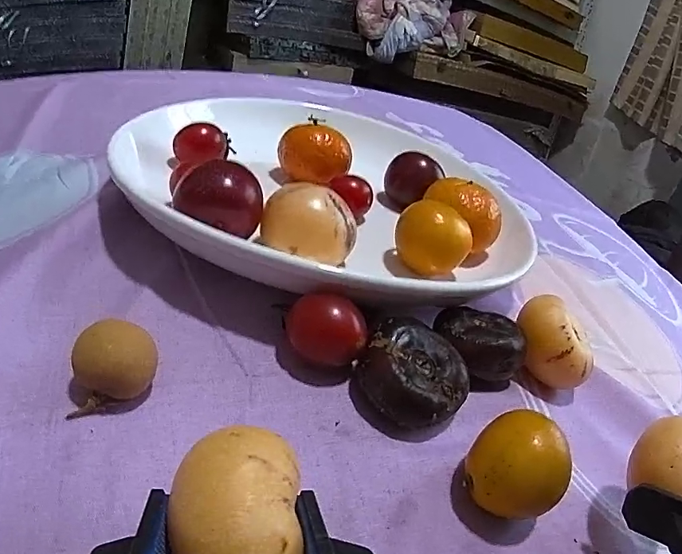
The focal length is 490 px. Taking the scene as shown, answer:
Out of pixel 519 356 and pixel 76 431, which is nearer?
pixel 76 431

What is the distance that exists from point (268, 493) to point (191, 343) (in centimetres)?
10.4

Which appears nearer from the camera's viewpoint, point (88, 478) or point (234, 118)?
point (88, 478)

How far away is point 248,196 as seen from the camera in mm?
214

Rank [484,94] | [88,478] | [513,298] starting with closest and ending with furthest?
[88,478] < [513,298] < [484,94]

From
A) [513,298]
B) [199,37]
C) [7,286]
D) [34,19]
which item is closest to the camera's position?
[7,286]

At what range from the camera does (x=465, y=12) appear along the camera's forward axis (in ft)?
4.47

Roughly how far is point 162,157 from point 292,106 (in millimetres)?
135

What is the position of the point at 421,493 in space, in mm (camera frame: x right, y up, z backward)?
(30, -73, -156)

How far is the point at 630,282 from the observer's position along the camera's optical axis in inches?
15.74

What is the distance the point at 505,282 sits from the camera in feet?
0.72

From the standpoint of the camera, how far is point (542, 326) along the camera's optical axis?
8.42 inches

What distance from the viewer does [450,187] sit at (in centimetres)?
27.7

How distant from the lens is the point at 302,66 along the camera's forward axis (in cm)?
132.6

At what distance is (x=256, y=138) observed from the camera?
36.6 centimetres

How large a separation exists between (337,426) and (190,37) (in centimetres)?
146.4

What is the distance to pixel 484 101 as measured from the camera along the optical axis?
1.49 m

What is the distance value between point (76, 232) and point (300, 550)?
0.21 m

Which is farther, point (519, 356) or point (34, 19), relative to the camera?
point (34, 19)

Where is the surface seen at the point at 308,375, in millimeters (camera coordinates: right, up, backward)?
(-12, -39, -190)

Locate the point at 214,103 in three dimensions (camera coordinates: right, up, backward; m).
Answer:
(-0.090, 0.137, -0.355)

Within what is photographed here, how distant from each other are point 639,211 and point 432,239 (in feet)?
4.64

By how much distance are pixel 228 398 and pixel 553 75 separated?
5.513ft
